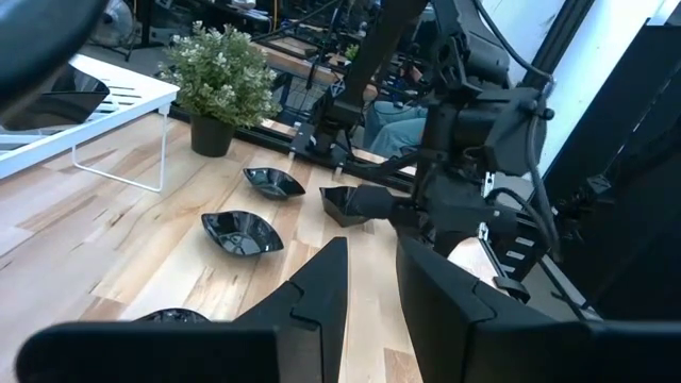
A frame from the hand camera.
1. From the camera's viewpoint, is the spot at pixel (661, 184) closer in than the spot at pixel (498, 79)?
no
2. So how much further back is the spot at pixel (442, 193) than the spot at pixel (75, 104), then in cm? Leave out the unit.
8.1
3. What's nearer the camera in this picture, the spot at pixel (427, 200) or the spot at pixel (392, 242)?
spot at pixel (427, 200)
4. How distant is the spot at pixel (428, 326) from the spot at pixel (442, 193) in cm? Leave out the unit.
29.8
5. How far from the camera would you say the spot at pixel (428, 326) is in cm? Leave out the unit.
7.9
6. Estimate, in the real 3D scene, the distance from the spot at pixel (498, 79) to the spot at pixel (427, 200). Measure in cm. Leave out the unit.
14.9
